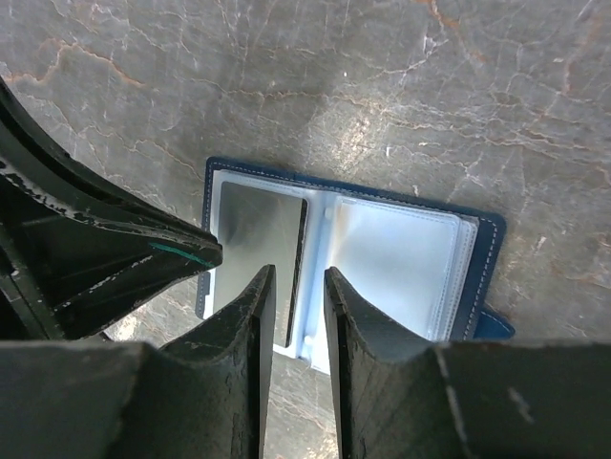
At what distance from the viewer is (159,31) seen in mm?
220

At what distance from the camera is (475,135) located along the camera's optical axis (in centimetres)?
16.1

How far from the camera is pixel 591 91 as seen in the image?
14.2cm

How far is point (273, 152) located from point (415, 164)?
0.075m

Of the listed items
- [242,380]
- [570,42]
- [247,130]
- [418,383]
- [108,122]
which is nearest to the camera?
[418,383]

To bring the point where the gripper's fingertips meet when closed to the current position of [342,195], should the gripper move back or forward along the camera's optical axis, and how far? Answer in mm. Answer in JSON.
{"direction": "forward", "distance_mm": 39}

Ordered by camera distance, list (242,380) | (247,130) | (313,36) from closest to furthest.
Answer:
(242,380) → (313,36) → (247,130)

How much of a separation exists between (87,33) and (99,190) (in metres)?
0.154

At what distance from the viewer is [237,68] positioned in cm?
20.3

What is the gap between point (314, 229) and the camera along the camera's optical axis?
0.195 metres

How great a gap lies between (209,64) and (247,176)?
0.067m

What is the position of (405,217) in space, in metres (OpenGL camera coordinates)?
(0.048, 0.006, -0.178)

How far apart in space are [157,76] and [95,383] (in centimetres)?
23.3

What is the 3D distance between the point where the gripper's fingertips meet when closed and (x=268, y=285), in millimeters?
29

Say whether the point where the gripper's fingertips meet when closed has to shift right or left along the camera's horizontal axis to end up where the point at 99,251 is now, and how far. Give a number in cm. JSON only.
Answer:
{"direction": "left", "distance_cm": 8.3}

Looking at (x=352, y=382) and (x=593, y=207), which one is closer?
(x=352, y=382)

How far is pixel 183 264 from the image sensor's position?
0.609ft

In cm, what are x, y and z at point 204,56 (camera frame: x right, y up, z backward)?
(-5.6, 9.8, -21.0)

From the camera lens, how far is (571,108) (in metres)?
0.146

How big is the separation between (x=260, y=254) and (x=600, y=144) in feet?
0.541

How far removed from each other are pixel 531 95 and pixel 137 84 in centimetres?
21.7

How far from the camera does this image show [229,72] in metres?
0.205

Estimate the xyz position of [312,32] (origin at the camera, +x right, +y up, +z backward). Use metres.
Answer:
(0.004, 0.097, -0.183)

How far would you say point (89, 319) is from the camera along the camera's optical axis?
6.46 inches

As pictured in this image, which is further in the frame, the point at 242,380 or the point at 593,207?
the point at 593,207

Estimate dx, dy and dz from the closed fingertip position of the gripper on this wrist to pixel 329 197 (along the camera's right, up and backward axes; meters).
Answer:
(0.015, 0.034, -0.040)

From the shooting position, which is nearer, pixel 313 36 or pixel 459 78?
pixel 459 78
